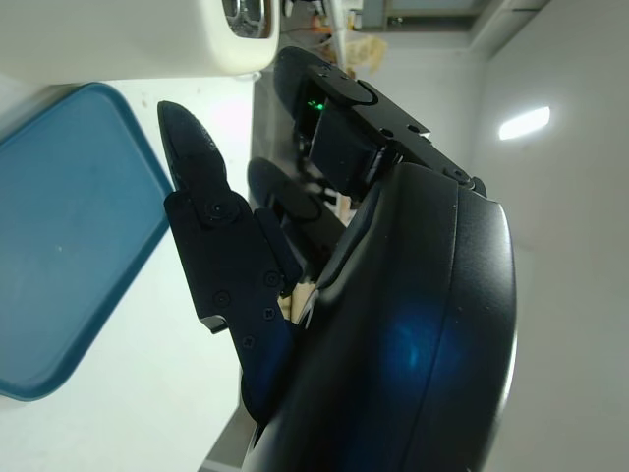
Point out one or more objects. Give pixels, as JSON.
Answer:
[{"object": "tray", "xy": [69, 227]}]

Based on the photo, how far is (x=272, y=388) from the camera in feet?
0.215

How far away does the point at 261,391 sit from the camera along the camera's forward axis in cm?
6.5

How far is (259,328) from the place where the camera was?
70 mm

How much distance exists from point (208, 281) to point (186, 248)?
11 millimetres

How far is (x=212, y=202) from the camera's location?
8.0 cm

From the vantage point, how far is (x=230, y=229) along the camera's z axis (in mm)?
78

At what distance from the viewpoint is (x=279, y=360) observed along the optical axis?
6.8 centimetres

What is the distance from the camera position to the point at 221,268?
0.075 m

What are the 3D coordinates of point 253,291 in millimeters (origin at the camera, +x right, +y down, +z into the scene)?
(-13, 15, 73)

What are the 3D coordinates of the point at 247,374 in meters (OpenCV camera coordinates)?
(-0.013, 0.032, 0.067)

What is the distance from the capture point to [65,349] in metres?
0.266
